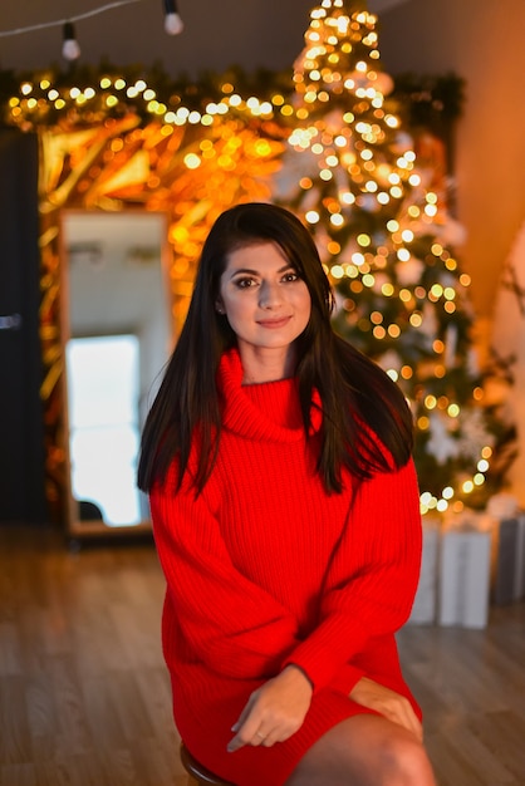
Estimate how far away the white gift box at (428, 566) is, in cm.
360.5
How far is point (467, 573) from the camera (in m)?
3.574
